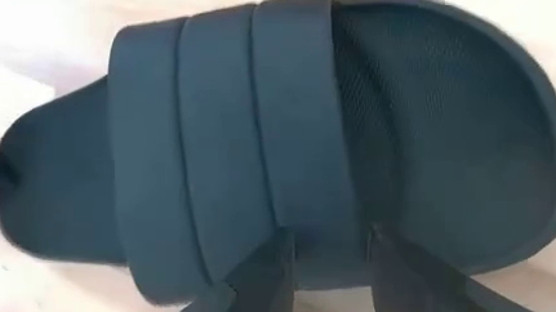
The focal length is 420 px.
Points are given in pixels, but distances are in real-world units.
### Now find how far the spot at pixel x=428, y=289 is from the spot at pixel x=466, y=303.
around 0.3 inches

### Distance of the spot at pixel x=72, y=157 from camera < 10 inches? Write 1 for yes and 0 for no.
1

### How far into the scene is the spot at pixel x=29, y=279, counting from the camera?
around 9.6 inches

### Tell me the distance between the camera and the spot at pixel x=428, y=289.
around 2.7 inches

